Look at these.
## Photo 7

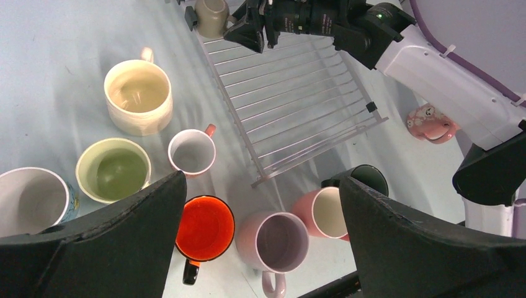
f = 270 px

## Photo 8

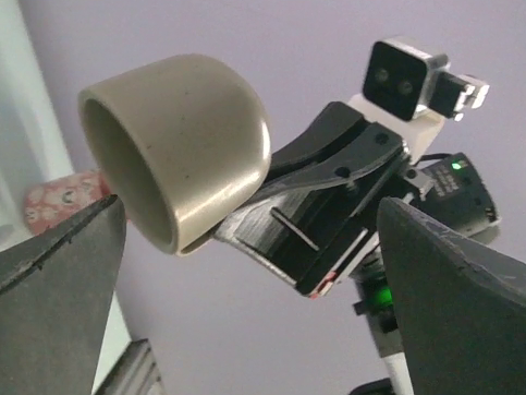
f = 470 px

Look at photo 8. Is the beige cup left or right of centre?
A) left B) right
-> A) left
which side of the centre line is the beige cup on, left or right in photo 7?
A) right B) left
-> B) left
